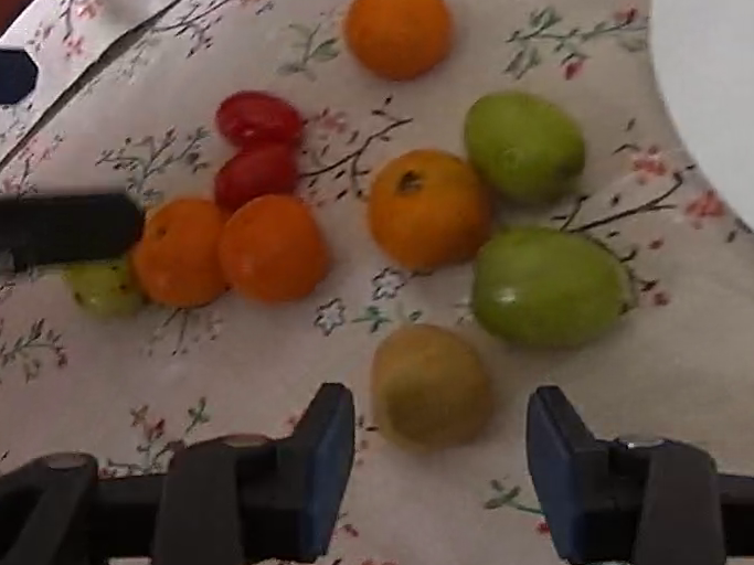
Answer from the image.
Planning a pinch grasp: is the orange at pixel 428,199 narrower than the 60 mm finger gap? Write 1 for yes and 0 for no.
1

